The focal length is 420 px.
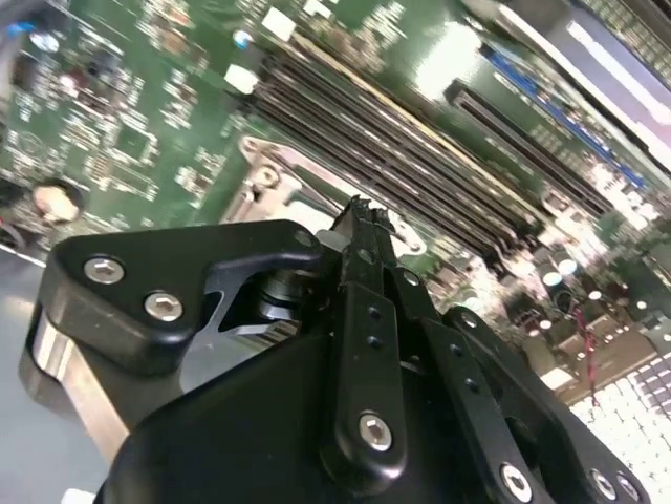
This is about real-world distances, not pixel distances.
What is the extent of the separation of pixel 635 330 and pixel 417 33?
0.181m

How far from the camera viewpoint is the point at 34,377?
0.249 ft

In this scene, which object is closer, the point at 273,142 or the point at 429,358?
the point at 429,358

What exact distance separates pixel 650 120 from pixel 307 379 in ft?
0.339

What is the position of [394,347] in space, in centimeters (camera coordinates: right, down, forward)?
(1.2, 2.0, 8.4)

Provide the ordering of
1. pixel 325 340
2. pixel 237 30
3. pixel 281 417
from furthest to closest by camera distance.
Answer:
pixel 237 30
pixel 325 340
pixel 281 417

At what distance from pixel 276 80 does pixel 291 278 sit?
94 millimetres

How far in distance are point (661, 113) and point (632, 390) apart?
15.7 centimetres

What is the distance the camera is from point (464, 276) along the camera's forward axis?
22.0cm

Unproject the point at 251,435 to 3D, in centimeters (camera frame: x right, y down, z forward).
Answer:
(-1.2, 2.7, 6.1)

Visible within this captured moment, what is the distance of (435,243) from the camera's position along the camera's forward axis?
209mm

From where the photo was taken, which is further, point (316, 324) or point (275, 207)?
point (275, 207)

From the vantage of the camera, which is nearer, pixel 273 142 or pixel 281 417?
pixel 281 417

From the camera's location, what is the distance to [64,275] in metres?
0.066

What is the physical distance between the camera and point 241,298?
0.345 ft

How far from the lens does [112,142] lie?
18.7 cm

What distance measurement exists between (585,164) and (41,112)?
0.786 ft

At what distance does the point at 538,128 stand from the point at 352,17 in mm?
88

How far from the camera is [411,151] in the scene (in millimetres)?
180

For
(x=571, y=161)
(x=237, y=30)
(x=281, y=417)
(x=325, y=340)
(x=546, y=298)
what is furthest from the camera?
(x=546, y=298)

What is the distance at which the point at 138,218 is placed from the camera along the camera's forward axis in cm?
21.0

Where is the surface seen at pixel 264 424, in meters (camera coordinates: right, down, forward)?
(-0.011, 0.027, 0.063)

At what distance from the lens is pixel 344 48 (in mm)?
159
